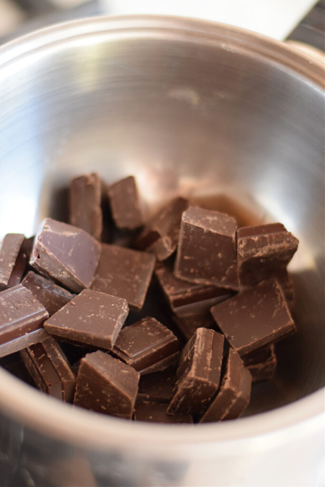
Prompt: Does the point at (183,112) sit beyond the 10 cm mark from the camera? (Y/N)
Response: Y.

Prompt: The point at (201,104) and the chocolate chunk at (198,373): which one is nearer to the camera?
Response: The chocolate chunk at (198,373).

Prompt: Checking: how far is the point at (168,236) from my camera right now in cm?
Response: ~24.7 cm.

Prompt: distance from the point at (168,236) to the chocolate chunk at (198,373) in cm?
Response: ~7.4 cm.

Prompt: Tell me the distance from the viewpoint to the point at (185,277). Report lengths in cm.
Response: ~23.3 cm.

Prompt: How much distance lies between the point at (183,112) and the point at (185,277), point to point in cm?
Response: ~7.4 cm.

